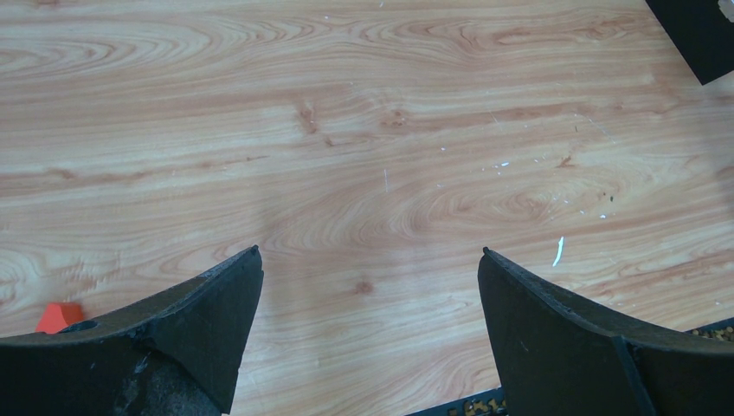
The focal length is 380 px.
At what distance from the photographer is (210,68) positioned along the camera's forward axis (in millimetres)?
354

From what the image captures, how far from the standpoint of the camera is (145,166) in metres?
0.325

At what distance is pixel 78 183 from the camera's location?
31.2 cm

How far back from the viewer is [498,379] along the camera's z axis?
348mm

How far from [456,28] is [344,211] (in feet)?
0.815

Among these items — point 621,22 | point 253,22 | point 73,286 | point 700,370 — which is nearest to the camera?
point 700,370

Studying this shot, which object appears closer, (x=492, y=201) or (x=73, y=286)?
(x=73, y=286)

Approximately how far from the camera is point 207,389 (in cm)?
9.8

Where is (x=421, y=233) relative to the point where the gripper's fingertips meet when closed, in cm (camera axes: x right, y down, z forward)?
(4.7, 0.4, 21.3)

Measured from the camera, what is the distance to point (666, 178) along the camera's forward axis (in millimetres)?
434

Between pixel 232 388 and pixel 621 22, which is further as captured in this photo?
pixel 621 22

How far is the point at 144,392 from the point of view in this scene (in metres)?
0.071

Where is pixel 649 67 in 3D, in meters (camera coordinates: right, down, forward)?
(0.348, -0.182, 0.465)

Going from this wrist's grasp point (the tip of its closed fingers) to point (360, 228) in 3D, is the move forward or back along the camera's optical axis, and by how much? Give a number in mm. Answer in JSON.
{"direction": "forward", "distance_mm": 202}

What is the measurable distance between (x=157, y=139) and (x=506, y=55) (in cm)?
37.6

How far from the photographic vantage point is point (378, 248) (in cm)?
35.1

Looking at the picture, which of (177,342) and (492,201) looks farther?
(492,201)

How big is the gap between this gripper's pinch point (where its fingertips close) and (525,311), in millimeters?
64

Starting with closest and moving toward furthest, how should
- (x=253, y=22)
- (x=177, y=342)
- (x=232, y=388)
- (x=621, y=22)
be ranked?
(x=177, y=342) < (x=232, y=388) < (x=253, y=22) < (x=621, y=22)

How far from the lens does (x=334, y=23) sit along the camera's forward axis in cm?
38.9

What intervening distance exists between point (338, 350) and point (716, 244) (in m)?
0.449

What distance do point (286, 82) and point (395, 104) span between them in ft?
0.364

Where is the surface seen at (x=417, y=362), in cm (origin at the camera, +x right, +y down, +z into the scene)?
(4.0, 13.7, 33.7)

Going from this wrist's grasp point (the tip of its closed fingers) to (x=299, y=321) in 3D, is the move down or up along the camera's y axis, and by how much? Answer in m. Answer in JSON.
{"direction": "down", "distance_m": 0.078}

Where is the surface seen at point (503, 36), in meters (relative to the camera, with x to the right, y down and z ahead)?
(0.150, -0.202, 0.429)

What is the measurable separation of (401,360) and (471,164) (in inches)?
8.09

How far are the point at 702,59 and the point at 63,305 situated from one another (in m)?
0.721
